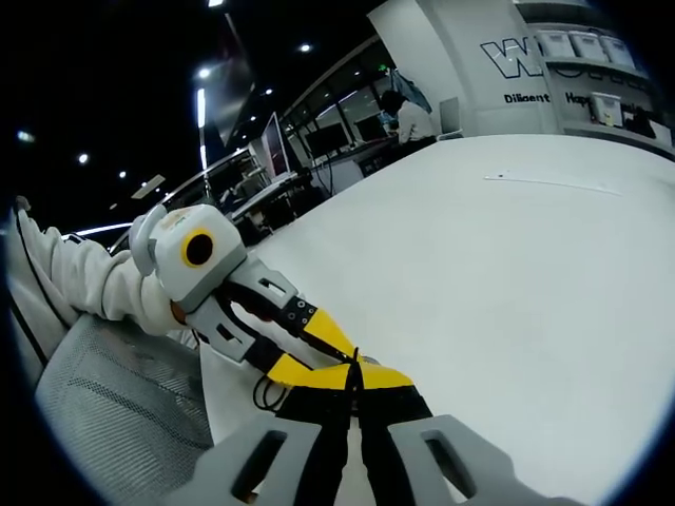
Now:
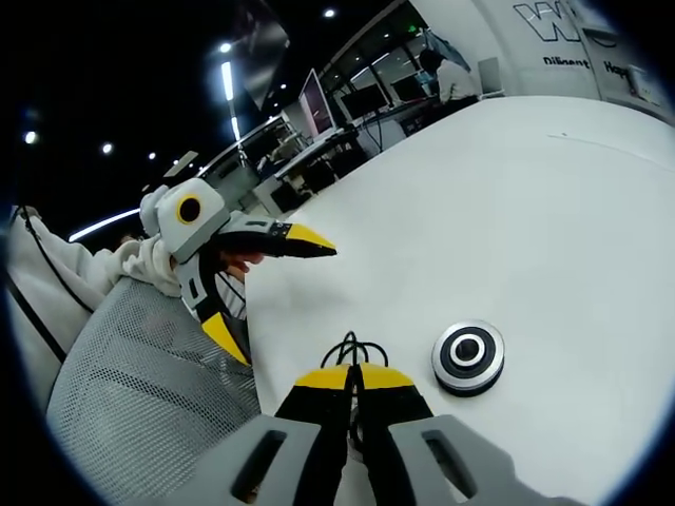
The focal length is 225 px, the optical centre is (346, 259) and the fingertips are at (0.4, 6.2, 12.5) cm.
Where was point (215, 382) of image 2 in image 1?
[173, 402]
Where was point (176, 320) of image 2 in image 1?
[141, 350]
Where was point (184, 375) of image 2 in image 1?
[147, 393]
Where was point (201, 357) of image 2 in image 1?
[161, 382]
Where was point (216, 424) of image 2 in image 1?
[175, 436]
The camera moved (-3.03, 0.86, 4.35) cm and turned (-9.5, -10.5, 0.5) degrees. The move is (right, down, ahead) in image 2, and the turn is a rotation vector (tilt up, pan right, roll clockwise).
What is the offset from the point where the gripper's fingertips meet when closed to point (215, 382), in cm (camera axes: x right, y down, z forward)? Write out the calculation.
Match in image 1: (173, 402)
Lens distortion: too large to triangulate
Depth ≈ 19.0 cm
Right of the camera ≈ -14.4 cm
Down from the camera ≈ 13.6 cm
Offset = (right, down, depth) - fingertips = (-14.4, 13.6, 19.0) - (0.4, 6.2, 12.5) = (-14.8, 7.4, 6.5) cm
Between the fingers? no
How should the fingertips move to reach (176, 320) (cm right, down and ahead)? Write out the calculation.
Match in image 1: (141, 350)
Lens distortion: too large to triangulate
Depth ≈ 21.4 cm
Right of the camera ≈ -21.2 cm
Down from the camera ≈ 7.7 cm
Offset = (right, down, depth) - fingertips = (-21.2, 7.7, 21.4) - (0.4, 6.2, 12.5) = (-21.6, 1.5, 8.9) cm
Between the fingers? no
